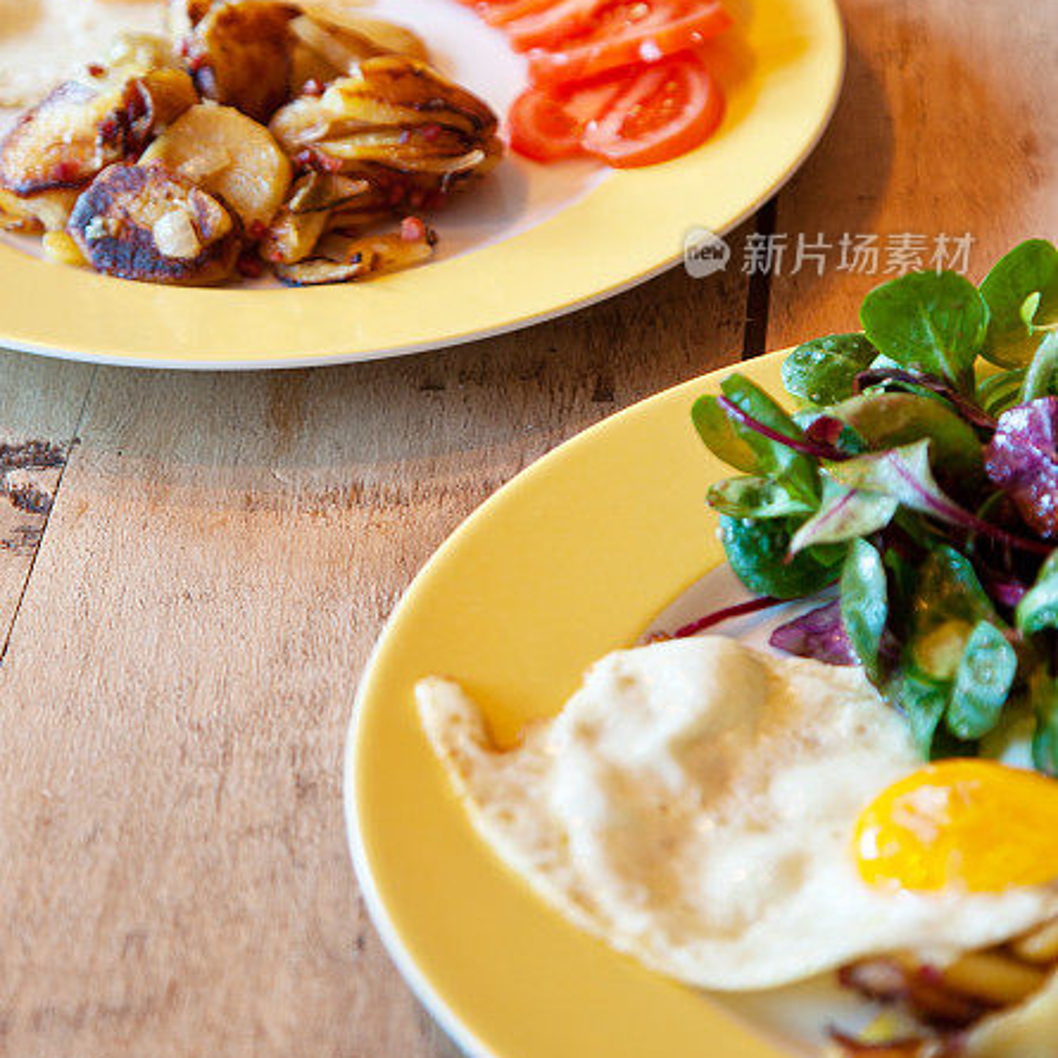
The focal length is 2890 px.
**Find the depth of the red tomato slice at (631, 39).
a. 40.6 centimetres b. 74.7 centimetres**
b

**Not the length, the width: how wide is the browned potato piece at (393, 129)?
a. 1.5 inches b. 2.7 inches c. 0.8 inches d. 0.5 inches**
a

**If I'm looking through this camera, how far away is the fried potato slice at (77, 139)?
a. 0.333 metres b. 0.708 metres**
b

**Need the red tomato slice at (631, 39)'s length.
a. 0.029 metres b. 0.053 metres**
b

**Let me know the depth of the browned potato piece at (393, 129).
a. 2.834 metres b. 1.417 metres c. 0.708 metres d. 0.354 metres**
c

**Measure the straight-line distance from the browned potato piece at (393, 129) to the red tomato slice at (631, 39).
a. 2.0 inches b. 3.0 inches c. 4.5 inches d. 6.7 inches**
b

